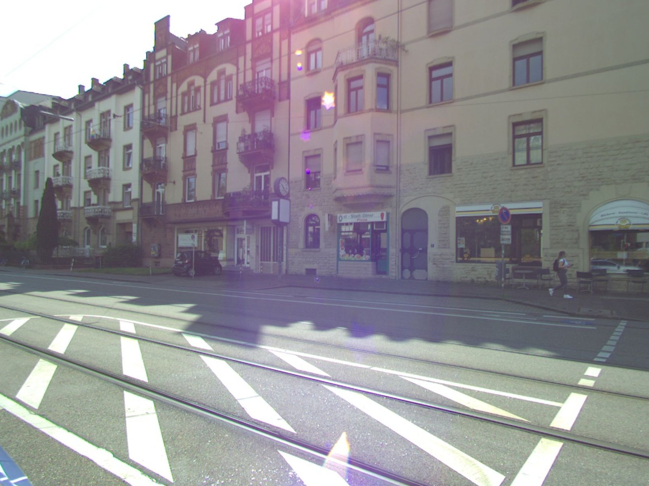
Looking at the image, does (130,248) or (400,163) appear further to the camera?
(130,248)

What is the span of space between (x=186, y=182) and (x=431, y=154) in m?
19.4

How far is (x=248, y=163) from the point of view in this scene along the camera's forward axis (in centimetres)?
2713

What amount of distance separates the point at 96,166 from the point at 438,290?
35.6 meters

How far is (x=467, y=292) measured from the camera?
16203 millimetres

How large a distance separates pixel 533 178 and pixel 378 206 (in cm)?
728

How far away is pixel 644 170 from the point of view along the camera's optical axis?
51.4 feet

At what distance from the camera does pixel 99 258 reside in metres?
31.6

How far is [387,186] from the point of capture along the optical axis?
21020 millimetres

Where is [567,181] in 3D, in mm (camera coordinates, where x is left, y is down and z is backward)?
(-9889, -2445, -17056)

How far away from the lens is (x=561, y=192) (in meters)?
17.2

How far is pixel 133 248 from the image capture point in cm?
3355

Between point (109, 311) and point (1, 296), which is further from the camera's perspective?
point (1, 296)

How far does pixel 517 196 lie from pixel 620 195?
357 cm

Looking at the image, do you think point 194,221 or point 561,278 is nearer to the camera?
point 561,278

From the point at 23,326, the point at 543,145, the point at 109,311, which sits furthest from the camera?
the point at 543,145

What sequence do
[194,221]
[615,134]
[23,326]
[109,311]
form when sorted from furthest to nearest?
[194,221]
[615,134]
[109,311]
[23,326]

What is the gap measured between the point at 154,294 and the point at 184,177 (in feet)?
58.0

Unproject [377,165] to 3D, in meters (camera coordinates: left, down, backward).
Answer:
(-2.71, -3.89, -21.18)

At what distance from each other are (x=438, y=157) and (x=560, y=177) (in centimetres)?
728

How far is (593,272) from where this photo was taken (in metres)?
16.6

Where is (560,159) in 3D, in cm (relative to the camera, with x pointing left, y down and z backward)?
(-973, -336, -1725)

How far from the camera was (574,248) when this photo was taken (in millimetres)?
16831
